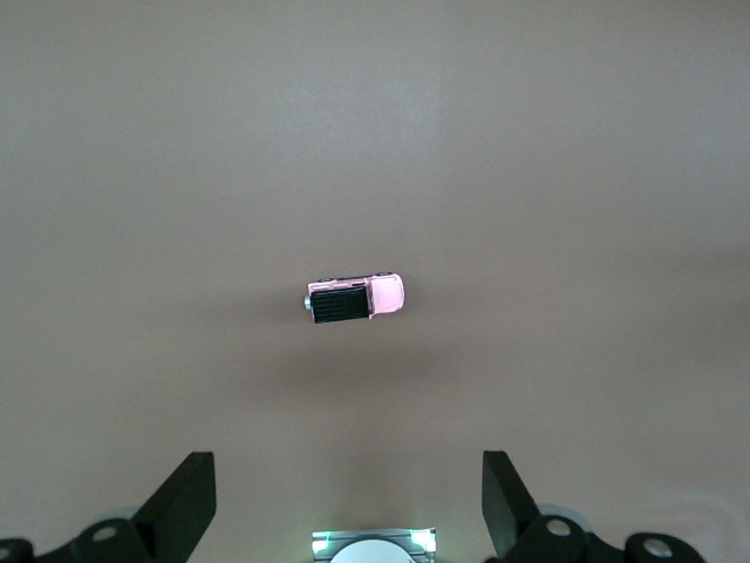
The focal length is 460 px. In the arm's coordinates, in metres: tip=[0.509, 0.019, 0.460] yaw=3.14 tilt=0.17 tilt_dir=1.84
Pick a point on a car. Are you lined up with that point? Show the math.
Car: at (334, 299)
Going straight down, the gripper lands at: (355, 248)
Offset right in the picture: about -0.028 m
Offset up in the picture: about -0.057 m
Picture right, in the arm's axes = (cos(yaw), sin(yaw)) = (cos(3.14), sin(3.14)) = (-1.000, 0.002)
Picture up, in the arm's axes = (-sin(yaw), cos(yaw)) = (-0.002, -1.000)
Move = offset right * picture right + offset up * picture up = -0.028 * (-1.000, 0.002) + (-0.057) * (-0.002, -1.000) = (0.028, 0.057) m
New position = tip + move = (0.509, 0.019) + (0.028, 0.057) = (0.537, 0.076) m
Length of the move = sqrt(0.028^2 + 0.057^2) = 0.064 m
Lined up (within 0.02 m)? 0.064 >= 0.02, so no
